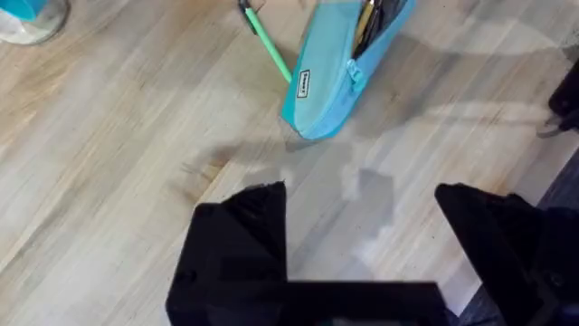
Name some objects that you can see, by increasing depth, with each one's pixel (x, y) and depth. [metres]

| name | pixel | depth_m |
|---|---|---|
| light blue pencil case | [326, 86] | 0.356 |
| clear glass jar | [52, 15] | 0.408 |
| green pen | [249, 12] | 0.421 |
| black plastic object | [564, 102] | 0.430 |

